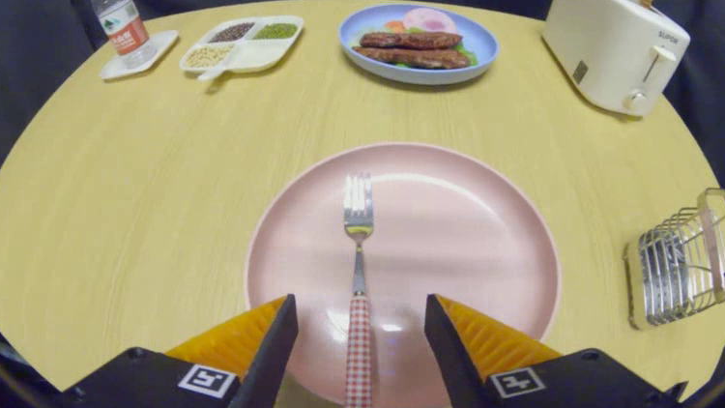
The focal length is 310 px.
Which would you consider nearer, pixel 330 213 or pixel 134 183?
pixel 330 213

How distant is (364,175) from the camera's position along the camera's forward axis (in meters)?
0.235

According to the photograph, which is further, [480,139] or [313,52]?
[313,52]

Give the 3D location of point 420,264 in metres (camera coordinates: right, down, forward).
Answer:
(0.039, 0.047, 0.204)

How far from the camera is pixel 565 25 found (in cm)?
30.1

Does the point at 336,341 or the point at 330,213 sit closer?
the point at 336,341

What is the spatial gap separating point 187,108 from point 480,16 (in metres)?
0.512

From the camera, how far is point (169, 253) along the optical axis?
0.208 meters

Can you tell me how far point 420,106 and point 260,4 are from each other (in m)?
0.470

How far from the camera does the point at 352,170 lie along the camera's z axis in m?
0.232

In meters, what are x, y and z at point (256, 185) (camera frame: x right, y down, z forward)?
(-0.086, -0.016, 0.244)

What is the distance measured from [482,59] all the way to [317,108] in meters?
0.222

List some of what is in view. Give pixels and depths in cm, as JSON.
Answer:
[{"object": "fork", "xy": [359, 286], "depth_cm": 18.8}, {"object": "pink plate", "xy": [480, 239], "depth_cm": 21.2}]

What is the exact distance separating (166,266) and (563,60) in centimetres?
54.2

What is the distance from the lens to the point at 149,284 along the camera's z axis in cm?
19.3

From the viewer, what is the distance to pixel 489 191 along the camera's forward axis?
22.2 centimetres

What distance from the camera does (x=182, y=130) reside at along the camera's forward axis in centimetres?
28.0

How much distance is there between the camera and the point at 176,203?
233 mm
